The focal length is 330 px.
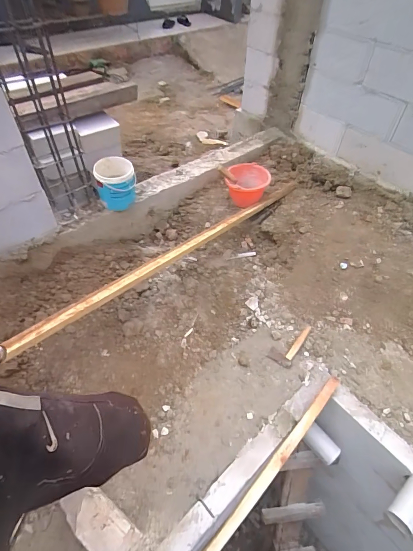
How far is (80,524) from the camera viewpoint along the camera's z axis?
904 millimetres

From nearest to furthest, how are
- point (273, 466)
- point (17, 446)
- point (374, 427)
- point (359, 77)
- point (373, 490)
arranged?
point (17, 446) → point (273, 466) → point (374, 427) → point (373, 490) → point (359, 77)

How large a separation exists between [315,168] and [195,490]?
165.9 cm

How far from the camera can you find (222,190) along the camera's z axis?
1780mm

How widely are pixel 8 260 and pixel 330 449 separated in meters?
1.44

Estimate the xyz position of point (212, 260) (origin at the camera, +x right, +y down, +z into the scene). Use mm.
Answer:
(29, -77, 1610)

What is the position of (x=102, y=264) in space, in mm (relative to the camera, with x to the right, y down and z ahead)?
(-467, -55, 1504)

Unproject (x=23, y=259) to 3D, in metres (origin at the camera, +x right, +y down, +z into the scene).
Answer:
(-0.745, -0.070, 1.369)

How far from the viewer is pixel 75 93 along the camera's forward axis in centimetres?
139.9

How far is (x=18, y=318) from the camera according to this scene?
1.30 m

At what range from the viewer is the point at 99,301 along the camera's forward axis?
1186mm

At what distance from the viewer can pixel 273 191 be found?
1.79 m

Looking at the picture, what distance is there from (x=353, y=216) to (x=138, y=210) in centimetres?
108.2

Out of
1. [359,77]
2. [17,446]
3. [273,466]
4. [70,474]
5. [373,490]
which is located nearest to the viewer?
[17,446]

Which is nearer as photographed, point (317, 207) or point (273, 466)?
point (273, 466)

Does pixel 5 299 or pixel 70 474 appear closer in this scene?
pixel 70 474

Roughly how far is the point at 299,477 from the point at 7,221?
1578 mm

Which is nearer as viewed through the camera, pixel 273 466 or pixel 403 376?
pixel 273 466

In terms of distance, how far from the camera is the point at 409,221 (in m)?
1.64

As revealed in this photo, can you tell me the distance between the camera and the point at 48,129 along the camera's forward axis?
1219 mm

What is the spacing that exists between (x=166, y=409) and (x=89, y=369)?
32.2 cm

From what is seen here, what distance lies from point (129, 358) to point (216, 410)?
0.38 metres

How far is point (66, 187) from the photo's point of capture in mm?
1407
